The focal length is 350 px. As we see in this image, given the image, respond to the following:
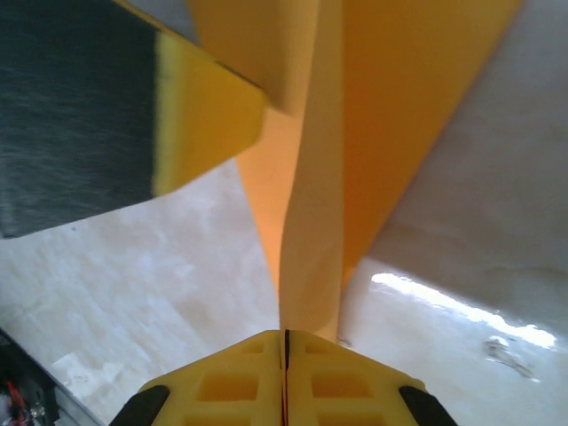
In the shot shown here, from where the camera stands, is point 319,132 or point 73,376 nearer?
point 319,132

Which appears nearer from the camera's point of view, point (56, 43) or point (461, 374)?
point (56, 43)

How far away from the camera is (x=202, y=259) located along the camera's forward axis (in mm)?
162

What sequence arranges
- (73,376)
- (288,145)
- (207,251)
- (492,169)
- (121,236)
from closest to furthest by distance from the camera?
(492,169) → (288,145) → (207,251) → (121,236) → (73,376)

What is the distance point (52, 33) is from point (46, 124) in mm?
17

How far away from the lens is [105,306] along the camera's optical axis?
227 millimetres

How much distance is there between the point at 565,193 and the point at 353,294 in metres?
0.068

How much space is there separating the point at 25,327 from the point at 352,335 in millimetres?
337

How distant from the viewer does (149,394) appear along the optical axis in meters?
0.061

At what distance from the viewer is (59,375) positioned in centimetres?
31.1

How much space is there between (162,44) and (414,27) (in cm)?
6.4

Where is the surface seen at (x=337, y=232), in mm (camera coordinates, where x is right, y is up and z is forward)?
(18, -5, 115)

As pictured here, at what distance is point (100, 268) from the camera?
0.707ft

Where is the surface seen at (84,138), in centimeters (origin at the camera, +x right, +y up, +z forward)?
(-4.1, 1.6, 7.0)

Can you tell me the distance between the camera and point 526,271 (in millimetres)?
93

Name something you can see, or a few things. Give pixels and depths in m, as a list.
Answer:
- paper (311, 222): 0.112 m

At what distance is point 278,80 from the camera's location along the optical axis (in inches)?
4.37

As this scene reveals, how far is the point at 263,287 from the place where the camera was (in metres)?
0.146
